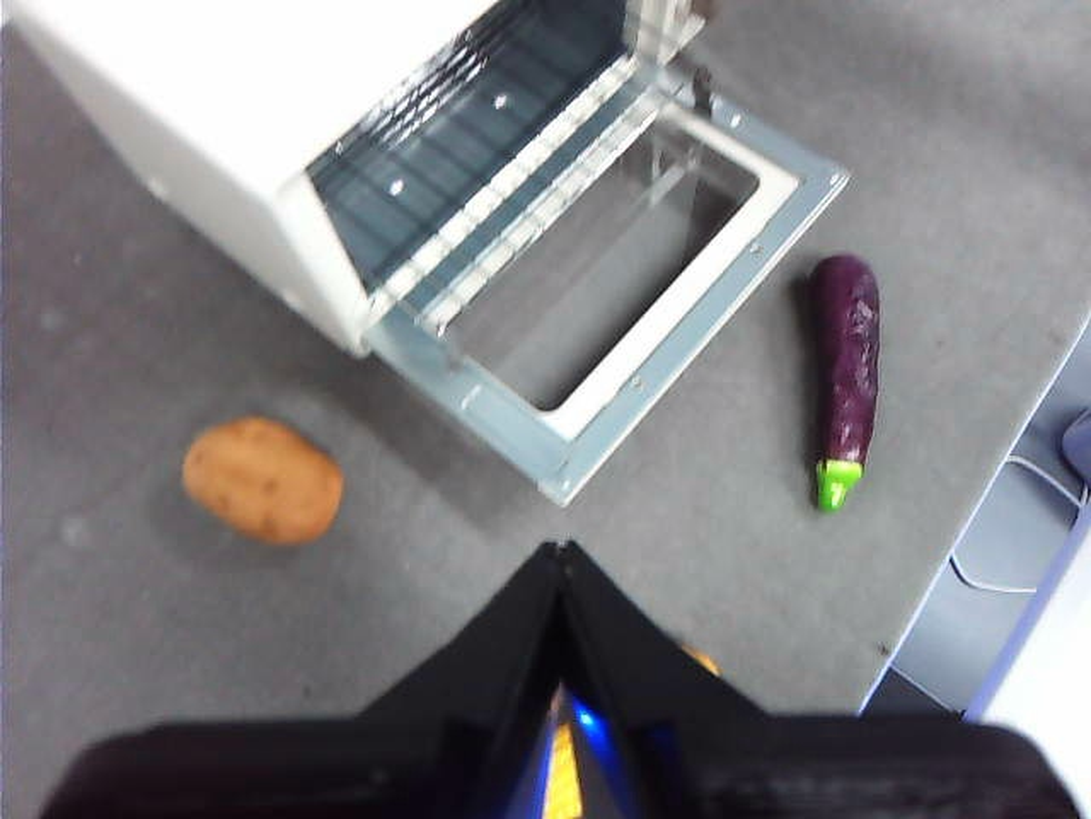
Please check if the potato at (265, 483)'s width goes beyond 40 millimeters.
yep
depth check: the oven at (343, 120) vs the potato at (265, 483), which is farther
the potato
